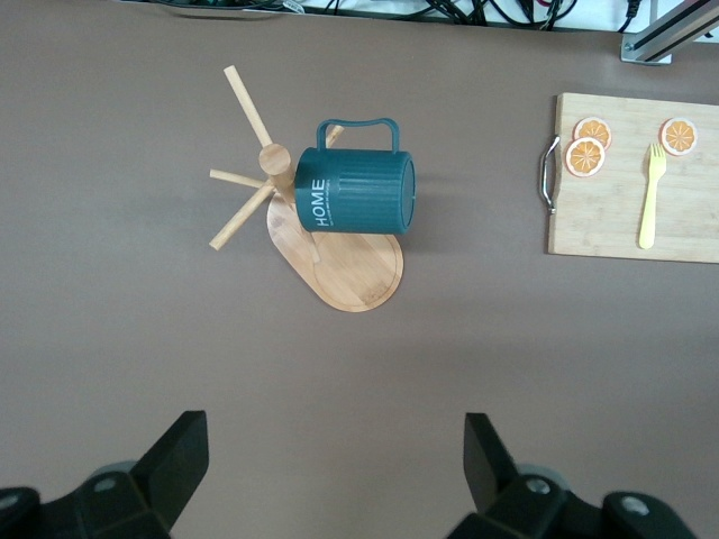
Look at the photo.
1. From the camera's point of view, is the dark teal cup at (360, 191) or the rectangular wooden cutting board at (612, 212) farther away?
The rectangular wooden cutting board
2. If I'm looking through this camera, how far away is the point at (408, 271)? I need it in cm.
64.1 cm
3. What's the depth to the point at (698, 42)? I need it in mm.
667 mm
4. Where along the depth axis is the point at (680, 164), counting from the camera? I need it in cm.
65.6 cm
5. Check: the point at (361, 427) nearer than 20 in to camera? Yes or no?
No
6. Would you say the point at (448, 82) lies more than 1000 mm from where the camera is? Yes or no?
No
